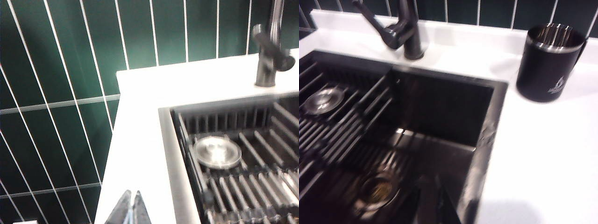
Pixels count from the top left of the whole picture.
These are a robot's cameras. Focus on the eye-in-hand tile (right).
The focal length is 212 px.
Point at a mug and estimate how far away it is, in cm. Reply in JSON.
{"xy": [548, 65], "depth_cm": 32.6}
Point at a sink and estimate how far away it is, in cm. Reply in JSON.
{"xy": [439, 107], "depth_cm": 50.1}
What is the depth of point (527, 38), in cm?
34.4
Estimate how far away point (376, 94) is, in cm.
47.0
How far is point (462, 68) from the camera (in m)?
0.475
